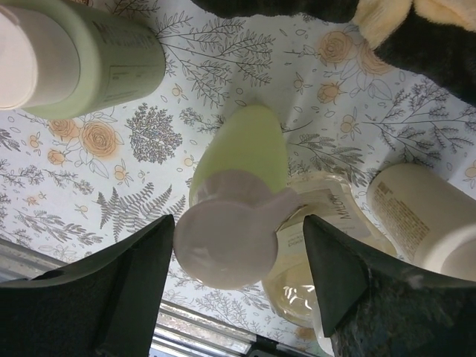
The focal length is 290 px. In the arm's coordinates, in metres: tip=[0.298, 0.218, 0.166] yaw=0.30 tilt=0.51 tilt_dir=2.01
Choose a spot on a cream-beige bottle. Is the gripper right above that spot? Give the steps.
Cream-beige bottle: pixel (324, 193)
Where the gripper would land: (239, 218)
Offset right in the image ≈ 0.065 m
Offset up in the image ≈ -0.030 m (as if seen from straight overhead; perspective puts the point's pixel above the landing spot)
Image right, in the arm's axes = (cos(yaw), sin(yaw)) = (cos(0.30), sin(0.30)) = (0.955, 0.296)
Image up, in the arm's axes = (-sin(yaw), cos(yaw)) = (-0.296, 0.955)
Move = offset right × image right + offset up × image up = 0.065 × (0.955, 0.296) + (-0.030) × (-0.296, 0.955) = (0.071, -0.009) m
Goal = tip + move = (0.298, 0.218) + (0.071, -0.009) = (0.369, 0.209) m
Distance to move = √(0.071² + (-0.009)²) = 0.072 m
Lined up (within 0.02 m)? 0.072 ≥ 0.02, so no
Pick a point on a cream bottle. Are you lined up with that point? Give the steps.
Cream bottle: pixel (427, 215)
Where the gripper would land: (239, 218)
Offset right in the image ≈ 0.133 m
Offset up in the image ≈ -0.028 m
Image right, in the arm's axes = (cos(yaw), sin(yaw)) = (cos(0.30), sin(0.30)) = (0.955, 0.296)
Image up, in the arm's axes = (-sin(yaw), cos(yaw)) = (-0.296, 0.955)
Move = offset right × image right + offset up × image up = 0.133 × (0.955, 0.296) + (-0.028) × (-0.296, 0.955) = (0.135, 0.013) m
Goal = tip + move = (0.298, 0.218) + (0.135, 0.013) = (0.433, 0.231) m
Distance to move = √(0.135² + 0.013²) = 0.136 m
Lined up (within 0.02 m)? 0.136 ≥ 0.02, so no
